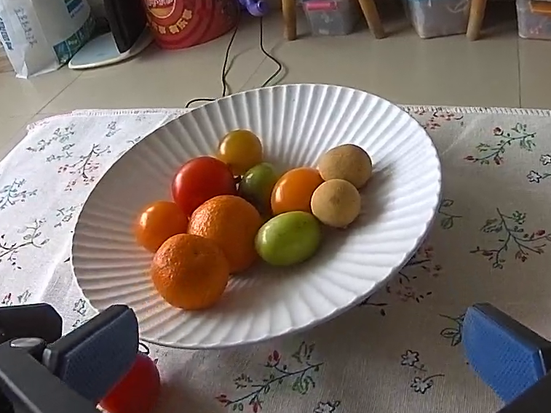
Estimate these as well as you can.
Hey, how wide's the green tomato near (290,236)? Answer: Looks like 3.4 cm.
The tan rough-skinned round fruit near (347,161) is how far from the white ribbed plate near (298,121)? Answer: About 7.4 cm.
What is the distance between the camera and the green tomato near (290,236)? Answer: I'd estimate 26.8 cm.
dist the red tomato near (201,177) to the green tomato near (290,236)? Answer: About 6.7 cm.
What's the range from the camera to the tan rough-skinned round fruit near (347,161)? Answer: Roughly 28.8 cm from the viewpoint.
